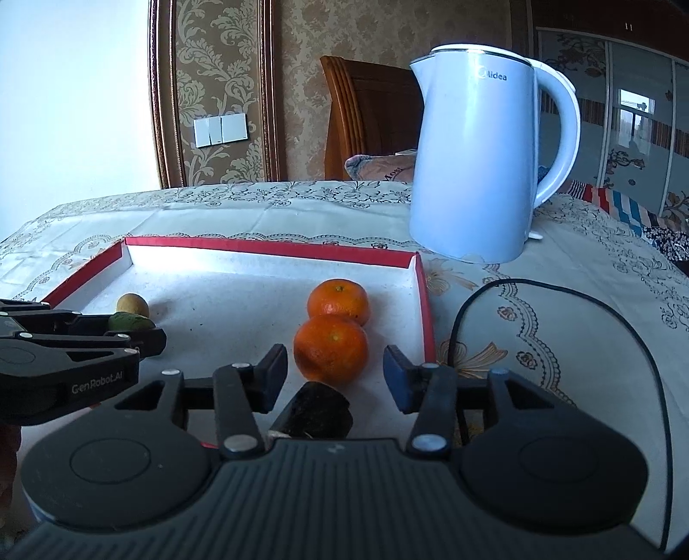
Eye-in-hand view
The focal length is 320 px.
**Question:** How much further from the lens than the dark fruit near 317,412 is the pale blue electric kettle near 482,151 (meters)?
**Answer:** 0.150

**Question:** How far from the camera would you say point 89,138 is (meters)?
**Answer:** 0.705

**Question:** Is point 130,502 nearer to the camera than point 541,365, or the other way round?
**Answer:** point 130,502

